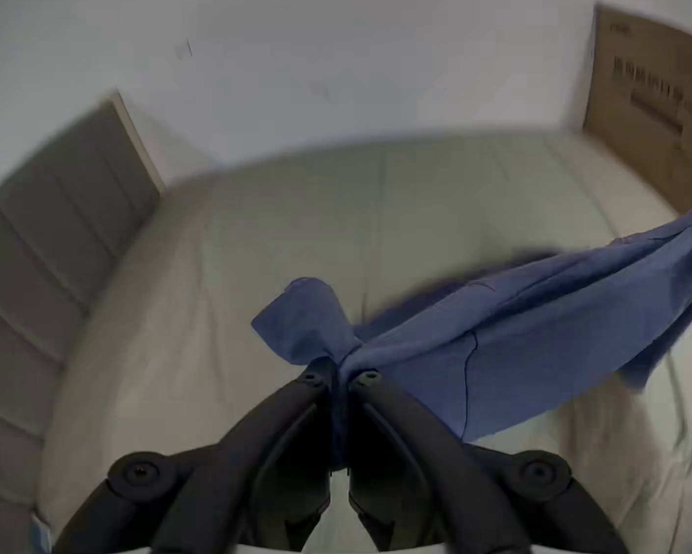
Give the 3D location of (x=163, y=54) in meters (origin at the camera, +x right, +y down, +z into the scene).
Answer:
(-0.487, -0.573, 0.467)

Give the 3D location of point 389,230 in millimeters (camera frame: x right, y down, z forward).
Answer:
(72, -77, 453)

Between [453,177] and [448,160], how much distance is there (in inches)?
3.14

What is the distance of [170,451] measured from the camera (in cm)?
26.2

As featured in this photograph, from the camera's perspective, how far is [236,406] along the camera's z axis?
0.299 meters

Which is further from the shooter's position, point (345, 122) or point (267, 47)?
point (345, 122)

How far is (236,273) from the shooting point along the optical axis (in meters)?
0.440

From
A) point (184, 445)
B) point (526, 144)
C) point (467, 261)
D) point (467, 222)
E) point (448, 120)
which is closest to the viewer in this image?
point (184, 445)

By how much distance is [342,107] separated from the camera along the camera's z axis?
26.21 inches

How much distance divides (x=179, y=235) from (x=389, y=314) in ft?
1.581

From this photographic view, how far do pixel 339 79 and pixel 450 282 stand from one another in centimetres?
58.9

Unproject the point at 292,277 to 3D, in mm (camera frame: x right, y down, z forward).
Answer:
(-81, 1, 418)

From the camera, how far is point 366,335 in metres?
0.333

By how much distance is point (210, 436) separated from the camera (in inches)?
10.90

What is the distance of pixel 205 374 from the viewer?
1.083 ft

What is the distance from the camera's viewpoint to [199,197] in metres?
0.636

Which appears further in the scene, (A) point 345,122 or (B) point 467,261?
(A) point 345,122

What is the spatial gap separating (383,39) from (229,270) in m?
0.651

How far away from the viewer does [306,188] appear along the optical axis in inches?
22.57

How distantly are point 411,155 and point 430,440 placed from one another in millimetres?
647

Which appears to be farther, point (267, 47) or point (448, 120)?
point (448, 120)

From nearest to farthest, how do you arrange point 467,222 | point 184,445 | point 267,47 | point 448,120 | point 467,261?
point 184,445 < point 467,261 < point 467,222 < point 267,47 < point 448,120

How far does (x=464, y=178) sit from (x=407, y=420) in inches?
21.84
